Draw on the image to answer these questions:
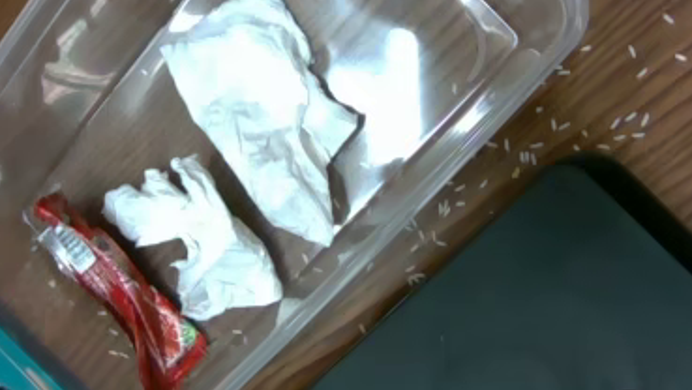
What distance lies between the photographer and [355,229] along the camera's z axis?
1.160 ft

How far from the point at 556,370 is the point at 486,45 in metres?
0.18

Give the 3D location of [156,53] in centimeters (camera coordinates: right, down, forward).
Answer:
(-11.3, -8.4, 35.6)

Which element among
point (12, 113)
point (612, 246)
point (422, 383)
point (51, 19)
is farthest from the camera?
point (422, 383)

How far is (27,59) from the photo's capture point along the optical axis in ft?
0.92

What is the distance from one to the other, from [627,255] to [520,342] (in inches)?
2.87

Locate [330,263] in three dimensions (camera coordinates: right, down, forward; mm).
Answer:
(-9, 40, 357)

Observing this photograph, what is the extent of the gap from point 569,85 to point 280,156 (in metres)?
0.16

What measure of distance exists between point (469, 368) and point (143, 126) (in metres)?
0.24

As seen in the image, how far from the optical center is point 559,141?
13.01 inches

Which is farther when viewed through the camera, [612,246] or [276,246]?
[276,246]

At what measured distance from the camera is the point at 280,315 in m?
0.36

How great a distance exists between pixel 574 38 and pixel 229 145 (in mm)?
177

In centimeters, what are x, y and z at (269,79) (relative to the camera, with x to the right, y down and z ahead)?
(-4.2, -6.2, 32.6)

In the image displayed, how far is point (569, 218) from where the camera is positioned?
0.33 metres

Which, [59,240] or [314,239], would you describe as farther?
[59,240]

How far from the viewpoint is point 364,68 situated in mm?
341

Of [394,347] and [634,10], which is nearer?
[634,10]

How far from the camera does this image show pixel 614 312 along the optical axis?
1.092ft

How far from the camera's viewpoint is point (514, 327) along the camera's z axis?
13.46 inches

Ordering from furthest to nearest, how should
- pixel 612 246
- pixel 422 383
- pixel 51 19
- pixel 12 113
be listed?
1. pixel 422 383
2. pixel 612 246
3. pixel 12 113
4. pixel 51 19

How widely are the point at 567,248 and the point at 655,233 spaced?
44 mm

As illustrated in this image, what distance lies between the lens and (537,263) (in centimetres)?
33.6
